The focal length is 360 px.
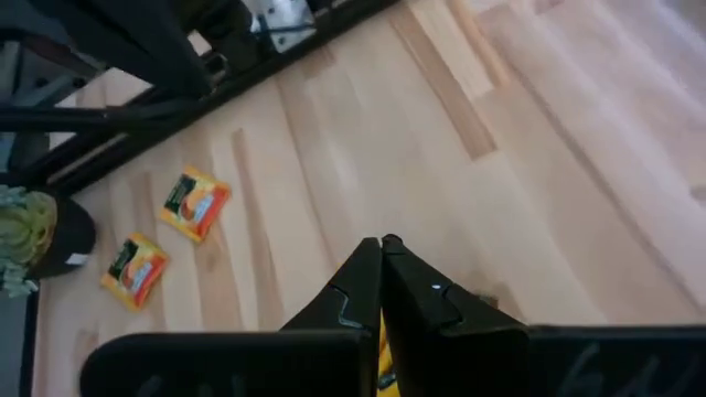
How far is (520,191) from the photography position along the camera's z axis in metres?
0.28

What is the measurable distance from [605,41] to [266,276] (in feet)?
1.15

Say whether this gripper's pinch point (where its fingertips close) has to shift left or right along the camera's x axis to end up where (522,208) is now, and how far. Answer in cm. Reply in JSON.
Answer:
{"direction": "right", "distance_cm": 11.9}

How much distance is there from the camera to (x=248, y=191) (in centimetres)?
37.0

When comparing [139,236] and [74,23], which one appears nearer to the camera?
[74,23]

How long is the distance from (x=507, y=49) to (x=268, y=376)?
352 millimetres

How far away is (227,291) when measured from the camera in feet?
1.11

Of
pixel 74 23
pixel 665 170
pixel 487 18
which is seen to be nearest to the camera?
pixel 74 23

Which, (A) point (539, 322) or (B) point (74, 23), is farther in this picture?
(A) point (539, 322)

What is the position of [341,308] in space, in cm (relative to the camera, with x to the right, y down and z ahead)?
(-0.2, 2.0, 6.4)

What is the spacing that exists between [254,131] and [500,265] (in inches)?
11.04

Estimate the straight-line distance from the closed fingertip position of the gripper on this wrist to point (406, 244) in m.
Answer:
0.19

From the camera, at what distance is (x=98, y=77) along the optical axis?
544 millimetres

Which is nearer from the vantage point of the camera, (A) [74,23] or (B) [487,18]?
(A) [74,23]

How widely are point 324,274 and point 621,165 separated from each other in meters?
0.24

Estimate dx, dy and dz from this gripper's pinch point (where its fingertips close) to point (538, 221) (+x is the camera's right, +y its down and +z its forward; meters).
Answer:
(0.128, 0.000, 0.154)

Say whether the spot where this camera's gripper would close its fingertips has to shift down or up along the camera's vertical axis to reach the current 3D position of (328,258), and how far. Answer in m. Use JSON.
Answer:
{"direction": "down", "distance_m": 0.037}

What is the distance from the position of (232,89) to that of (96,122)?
0.15 meters

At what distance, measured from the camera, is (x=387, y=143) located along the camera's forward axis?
330 mm

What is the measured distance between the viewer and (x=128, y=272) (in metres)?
0.38

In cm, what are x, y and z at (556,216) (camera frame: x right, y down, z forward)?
(15.0, 1.6, 26.0)

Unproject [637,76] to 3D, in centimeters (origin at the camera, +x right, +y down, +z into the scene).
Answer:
(21.9, -9.1, 27.1)

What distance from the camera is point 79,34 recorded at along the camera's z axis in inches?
4.18

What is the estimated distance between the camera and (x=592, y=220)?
0.25 meters

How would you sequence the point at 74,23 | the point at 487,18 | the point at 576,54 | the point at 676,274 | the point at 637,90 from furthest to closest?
the point at 487,18
the point at 576,54
the point at 637,90
the point at 676,274
the point at 74,23

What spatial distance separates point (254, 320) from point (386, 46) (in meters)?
0.29

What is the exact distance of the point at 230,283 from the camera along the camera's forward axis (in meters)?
0.34
